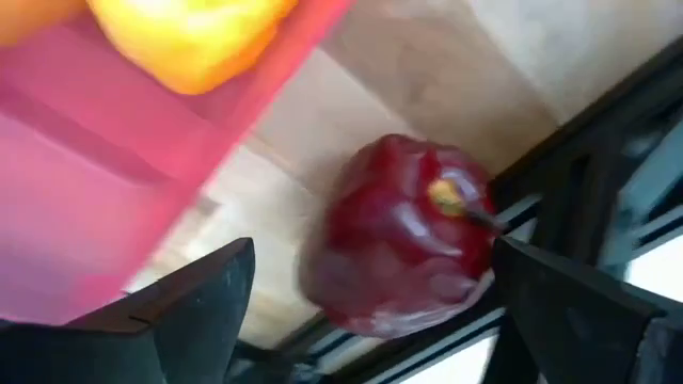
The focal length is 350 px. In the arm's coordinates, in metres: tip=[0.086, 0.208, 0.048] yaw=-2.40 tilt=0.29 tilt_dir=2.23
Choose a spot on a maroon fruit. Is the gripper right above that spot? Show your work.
Maroon fruit: pixel (399, 237)
Where the gripper would land: (381, 246)
Offset right in the image ~ 0.005 m
Offset up in the image ~ 0.004 m
Image right, in the arm's axes = (cos(yaw), sin(yaw)) = (cos(-2.40), sin(-2.40)) = (-0.737, -0.675)
Image up, in the arm's axes = (-sin(yaw), cos(yaw)) = (0.675, -0.737)
Move = offset right * image right + offset up * image up = 0.005 * (-0.737, -0.675) + 0.004 * (0.675, -0.737) = (-0.001, -0.006) m
New position = tip + move = (0.086, 0.208) + (-0.001, -0.006) = (0.085, 0.202) m
Length of the move = sqrt((-0.001)**2 + (-0.006)**2) = 0.006 m
Lined up (within 0.02 m)? 0.006 < 0.02, so yes
